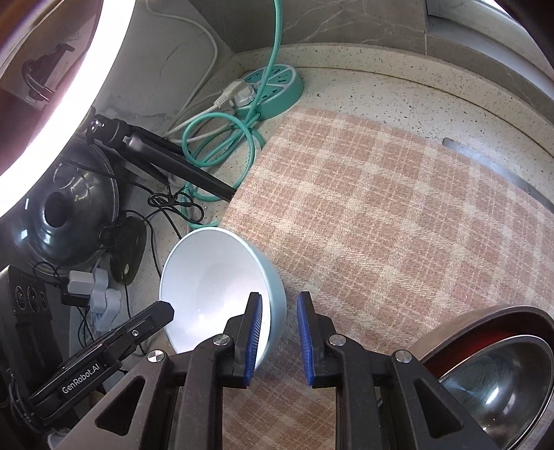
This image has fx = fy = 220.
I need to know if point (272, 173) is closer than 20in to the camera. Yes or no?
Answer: Yes
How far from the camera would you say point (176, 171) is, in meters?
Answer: 0.208m
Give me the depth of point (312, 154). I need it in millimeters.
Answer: 203mm
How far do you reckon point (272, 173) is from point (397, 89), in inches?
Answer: 8.5in
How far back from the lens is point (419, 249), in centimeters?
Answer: 13.8cm
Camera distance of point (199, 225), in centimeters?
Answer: 25.6cm
